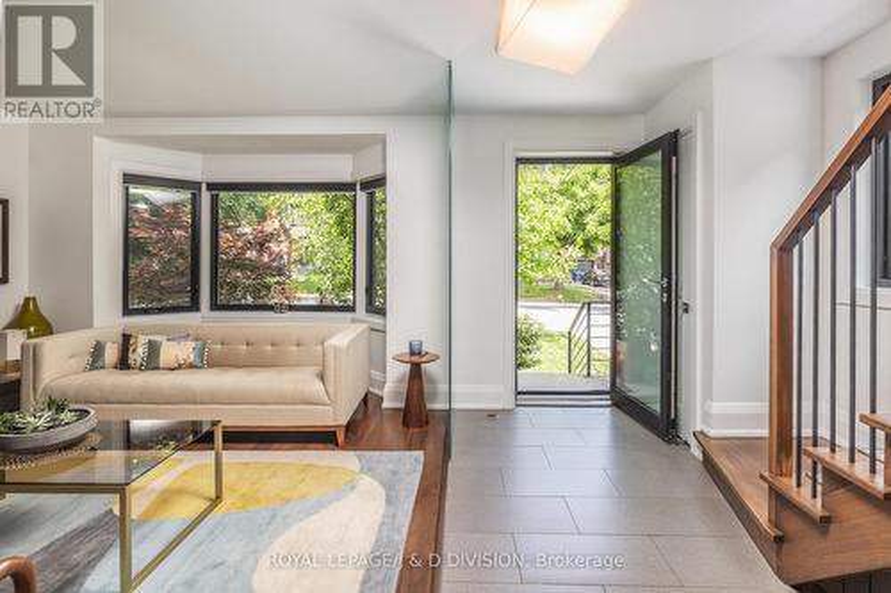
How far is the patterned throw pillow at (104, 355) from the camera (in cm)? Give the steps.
Opposite edges: (88, 356), (119, 356)
Real size ≈ 22.5 cm
Apparent size = 119 - 88 = 31 px
Focal length ≈ 570 px
Distance from the camera = focal length * real size / apparent size = 570 * 22.5 / 31 = 413.7 cm
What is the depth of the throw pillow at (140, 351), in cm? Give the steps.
Opposite edges: (120, 339), (166, 338)
Real size ≈ 33.1 cm
Apparent size = sqrt((166 - 120)^2 + (339 - 338)^2) = 46 px
Distance from the camera = focal length * real size / apparent size = 570 * 33.1 / 46 = 410.2 cm
